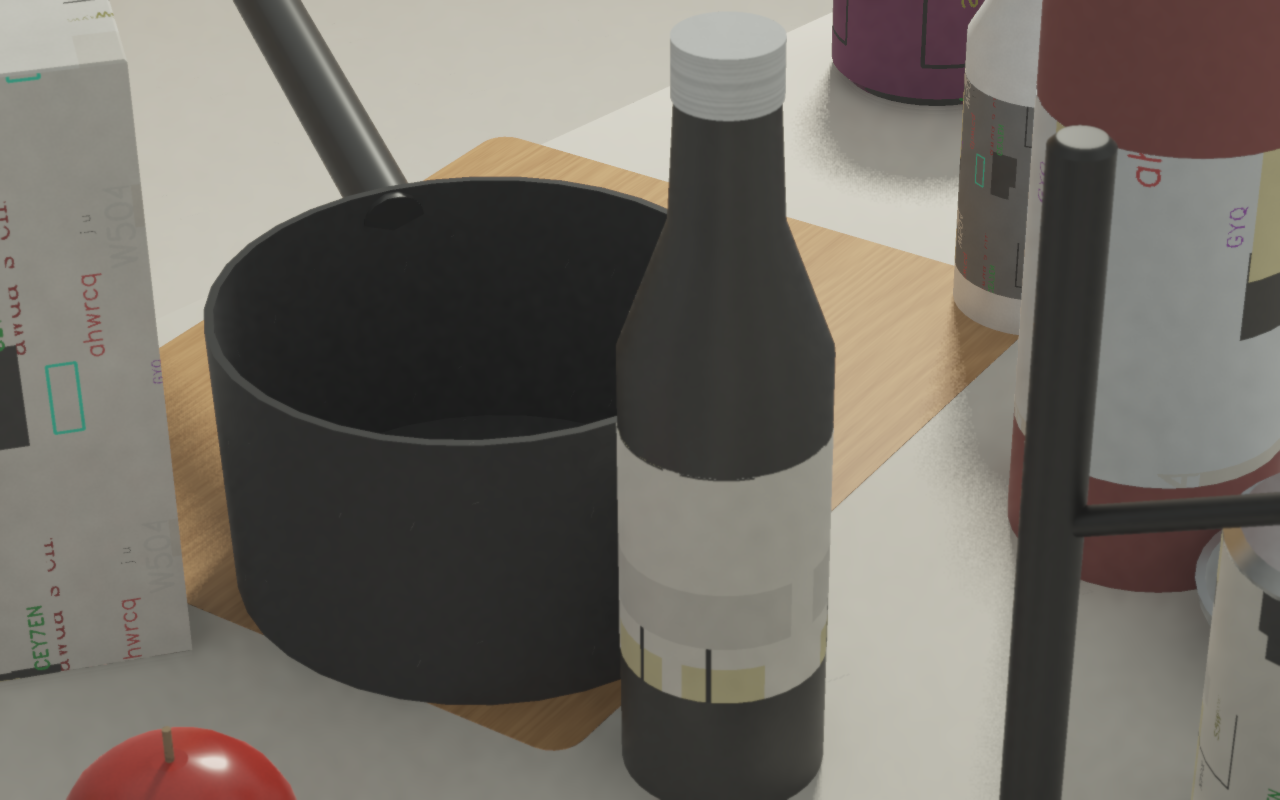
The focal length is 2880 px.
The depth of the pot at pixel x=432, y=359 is 100 centimeters.
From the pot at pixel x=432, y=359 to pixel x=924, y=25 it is 32 centimeters.
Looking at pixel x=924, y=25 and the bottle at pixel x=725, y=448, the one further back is pixel x=924, y=25.
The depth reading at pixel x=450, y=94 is 268 centimeters.
